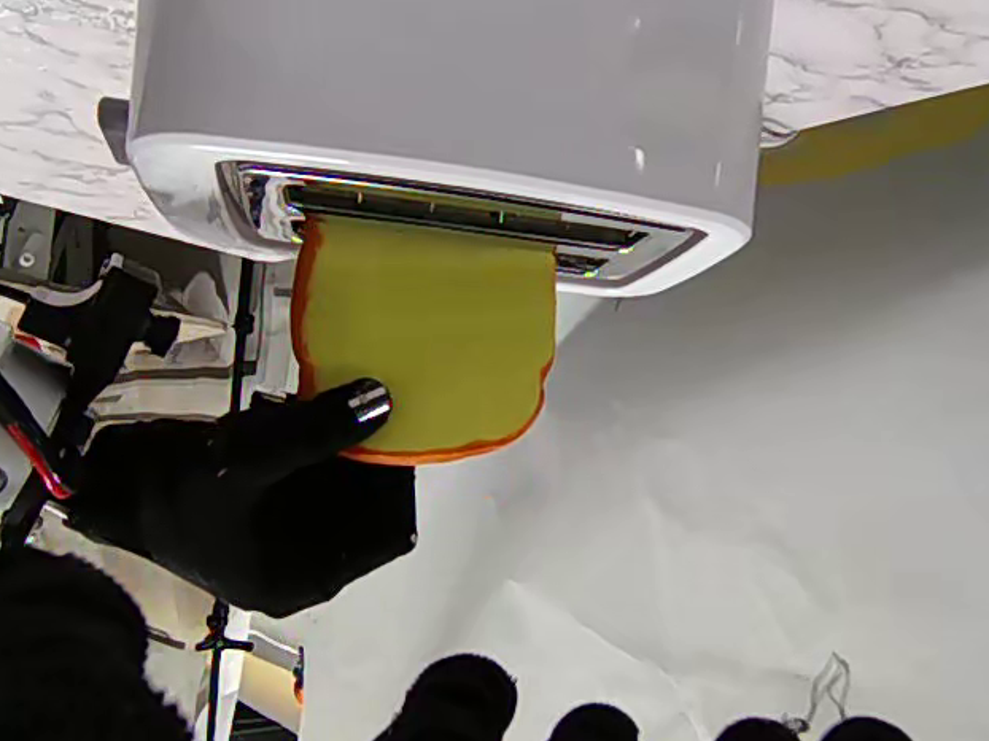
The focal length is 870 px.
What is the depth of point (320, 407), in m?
0.327
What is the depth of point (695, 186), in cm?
29.3
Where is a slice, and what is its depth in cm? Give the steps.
Position in the image: (430, 341)
Edge pixels: (293, 331), (551, 363)
Span in pixels = sqrt((551 - 293)^2 + (363 - 331)^2) = 260 px
Real span ≈ 10.3 cm
Distance = focal length * real span / span in pixels = 870 * 10.3 / 260 = 34.5 cm
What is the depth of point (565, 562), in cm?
91.2
